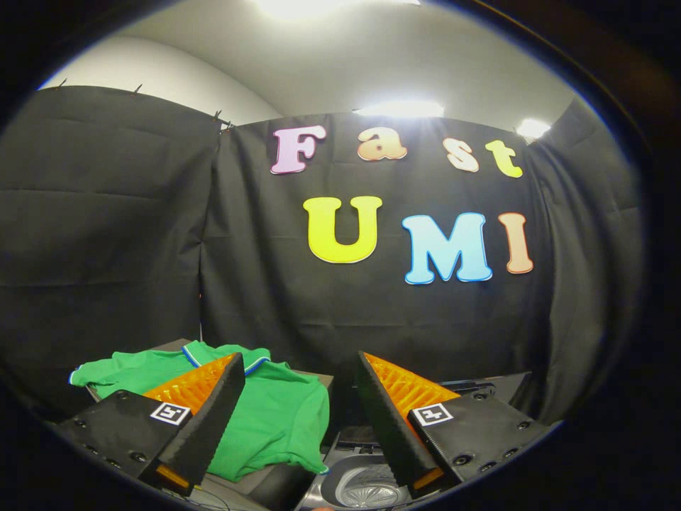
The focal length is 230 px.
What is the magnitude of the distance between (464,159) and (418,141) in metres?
0.243

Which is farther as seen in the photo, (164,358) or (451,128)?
(451,128)

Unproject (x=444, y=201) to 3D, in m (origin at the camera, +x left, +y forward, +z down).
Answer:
(-0.450, 0.904, -0.266)

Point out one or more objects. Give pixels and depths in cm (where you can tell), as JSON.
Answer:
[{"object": "washing machine", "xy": [361, 486]}, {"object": "green shirt", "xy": [272, 411], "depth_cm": 22.1}]

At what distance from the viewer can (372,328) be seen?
87.6cm

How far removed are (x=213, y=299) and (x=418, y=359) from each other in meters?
0.925

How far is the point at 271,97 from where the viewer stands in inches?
80.76

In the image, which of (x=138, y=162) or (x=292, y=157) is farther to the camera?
(x=292, y=157)

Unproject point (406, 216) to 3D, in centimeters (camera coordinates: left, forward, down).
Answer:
(-27.6, 93.2, -18.7)

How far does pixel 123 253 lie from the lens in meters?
0.553

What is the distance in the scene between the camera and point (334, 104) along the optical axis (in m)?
2.268

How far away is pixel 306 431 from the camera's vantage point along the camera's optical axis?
20.6 centimetres

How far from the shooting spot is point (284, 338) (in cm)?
92.7

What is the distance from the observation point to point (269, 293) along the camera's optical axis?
94.3cm

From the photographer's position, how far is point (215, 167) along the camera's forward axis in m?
0.968

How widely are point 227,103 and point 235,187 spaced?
1276 mm

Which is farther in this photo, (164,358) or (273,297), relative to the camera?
(273,297)

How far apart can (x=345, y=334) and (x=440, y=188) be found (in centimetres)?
81.5
